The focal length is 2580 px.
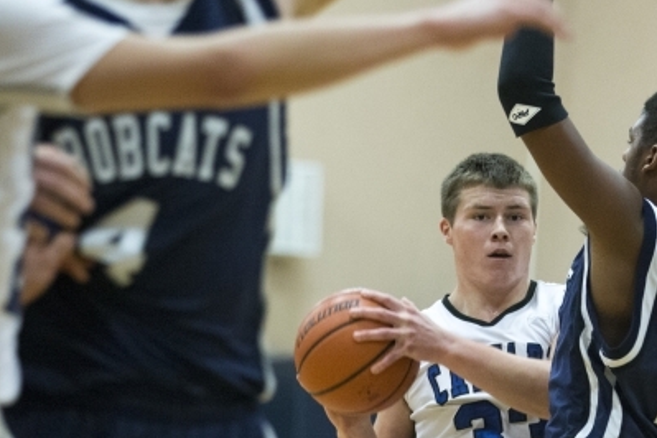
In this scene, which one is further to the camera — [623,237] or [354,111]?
[354,111]

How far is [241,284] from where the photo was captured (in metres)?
4.36

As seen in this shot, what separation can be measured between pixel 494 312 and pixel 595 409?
242cm

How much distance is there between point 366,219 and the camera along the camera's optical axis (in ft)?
44.4

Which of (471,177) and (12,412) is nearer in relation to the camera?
(12,412)

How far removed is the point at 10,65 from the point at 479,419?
17.6 feet

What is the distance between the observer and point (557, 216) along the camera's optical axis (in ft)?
50.8

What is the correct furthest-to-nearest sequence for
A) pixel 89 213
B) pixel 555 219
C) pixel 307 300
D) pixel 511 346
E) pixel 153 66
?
pixel 555 219, pixel 307 300, pixel 511 346, pixel 89 213, pixel 153 66

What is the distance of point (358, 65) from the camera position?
3491 mm

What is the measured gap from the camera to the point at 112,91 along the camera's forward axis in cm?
345

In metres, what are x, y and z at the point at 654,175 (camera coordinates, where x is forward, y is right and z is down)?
(7.07, 0.90, -0.12)

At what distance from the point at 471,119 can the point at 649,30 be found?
124 cm

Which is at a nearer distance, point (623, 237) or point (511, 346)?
point (623, 237)

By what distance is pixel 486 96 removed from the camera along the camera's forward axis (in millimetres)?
14955

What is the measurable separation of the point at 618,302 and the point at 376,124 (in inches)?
276

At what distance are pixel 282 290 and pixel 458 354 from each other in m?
4.82

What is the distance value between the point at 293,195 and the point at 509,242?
3645mm

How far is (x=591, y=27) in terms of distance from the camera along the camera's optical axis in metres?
15.6

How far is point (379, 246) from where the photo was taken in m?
13.6

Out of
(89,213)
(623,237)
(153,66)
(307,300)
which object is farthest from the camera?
(307,300)

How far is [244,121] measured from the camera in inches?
171

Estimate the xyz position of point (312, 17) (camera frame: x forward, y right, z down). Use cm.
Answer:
(496, -3, -39)

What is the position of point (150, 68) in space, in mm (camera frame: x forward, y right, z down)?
(3424, -236, -200)
